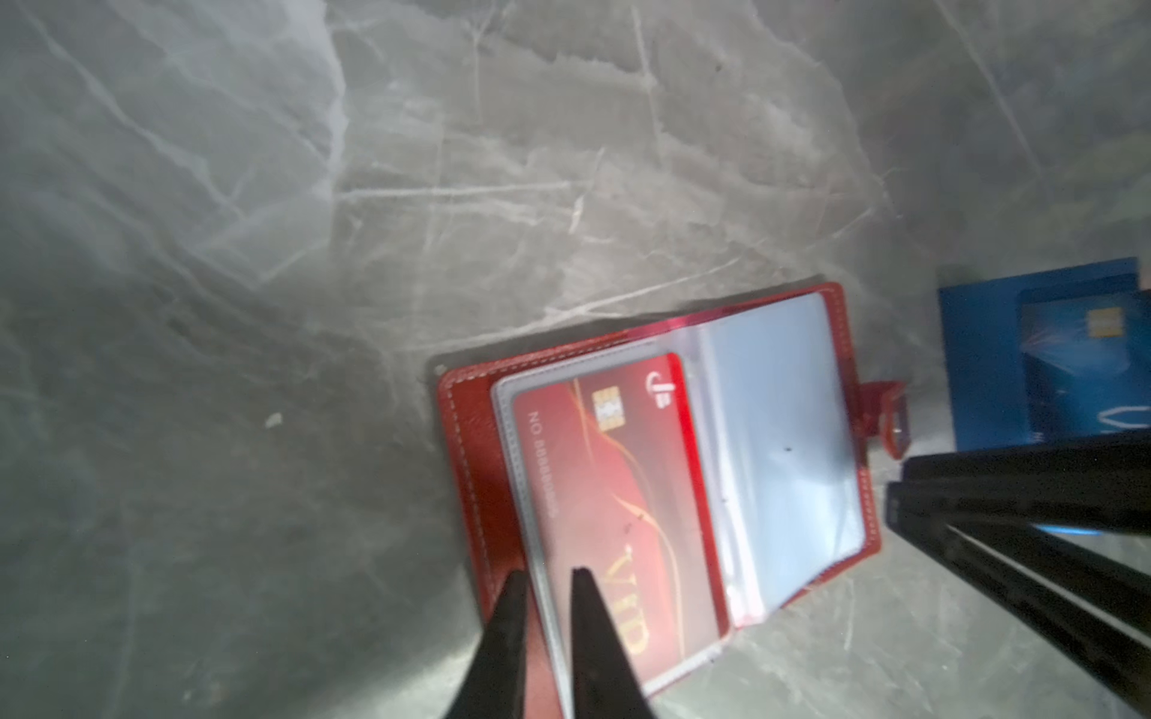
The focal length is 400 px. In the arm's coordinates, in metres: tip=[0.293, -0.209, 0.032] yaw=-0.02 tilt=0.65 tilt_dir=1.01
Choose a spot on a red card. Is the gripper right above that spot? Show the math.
Red card: pixel (610, 497)
Going straight down, the gripper lands at: (530, 568)
Offset right in the image ≈ 0.023 m
Offset up in the image ≈ 0.016 m
Image right, in the arm's axes = (cos(yaw), sin(yaw)) = (cos(-0.02), sin(-0.02)) = (1.000, -0.020)
Image up, in the arm's axes = (-sin(yaw), cos(yaw)) = (0.020, 1.000)
Move = offset right × image right + offset up × image up = 0.023 × (1.000, -0.020) + 0.016 × (0.020, 1.000) = (0.023, 0.016) m
New position = tip + move = (0.293, -0.209) + (0.023, 0.016) = (0.316, -0.193) m
Distance to move = √(0.023² + 0.016²) = 0.028 m
Lined up (within 0.02 m)? 0.028 ≥ 0.02, so no
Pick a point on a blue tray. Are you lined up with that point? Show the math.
Blue tray: pixel (978, 372)
Going straight down, the gripper lands at: (530, 568)
Offset right in the image ≈ 0.213 m
Offset up in the image ≈ 0.052 m
Image right, in the arm's axes = (cos(yaw), sin(yaw)) = (cos(-0.02), sin(-0.02)) = (1.000, -0.020)
Image up, in the arm's axes = (-sin(yaw), cos(yaw)) = (0.020, 1.000)
Move = offset right × image right + offset up × image up = 0.213 × (1.000, -0.020) + 0.052 × (0.020, 1.000) = (0.214, 0.048) m
New position = tip + move = (0.293, -0.209) + (0.214, 0.048) = (0.507, -0.161) m
Distance to move = √(0.214² + 0.048²) = 0.219 m
Lined up (within 0.02 m)? 0.219 ≥ 0.02, so no
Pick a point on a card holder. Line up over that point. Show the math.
Card holder: pixel (474, 448)
Going straight down, the gripper lands at: (530, 568)
Offset right in the image ≈ -0.016 m
Offset up in the image ≈ 0.031 m
Image right, in the arm's axes = (cos(yaw), sin(yaw)) = (cos(-0.02), sin(-0.02)) = (1.000, -0.020)
Image up, in the arm's axes = (-sin(yaw), cos(yaw)) = (0.020, 1.000)
Move = offset right × image right + offset up × image up = -0.016 × (1.000, -0.020) + 0.031 × (0.020, 1.000) = (-0.015, 0.031) m
New position = tip + move = (0.293, -0.209) + (-0.015, 0.031) = (0.278, -0.178) m
Distance to move = √((-0.015)² + 0.031²) = 0.034 m
Lined up already (within 0.02 m)? 0.034 ≥ 0.02, so no
